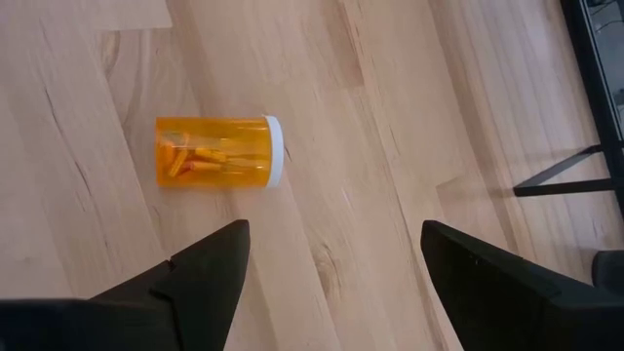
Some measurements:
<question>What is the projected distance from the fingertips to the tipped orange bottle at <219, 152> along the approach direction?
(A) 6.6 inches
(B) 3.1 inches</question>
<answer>B</answer>
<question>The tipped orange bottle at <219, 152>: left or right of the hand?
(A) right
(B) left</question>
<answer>B</answer>
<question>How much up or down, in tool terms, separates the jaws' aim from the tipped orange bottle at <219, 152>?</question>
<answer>0.2 inches up</answer>
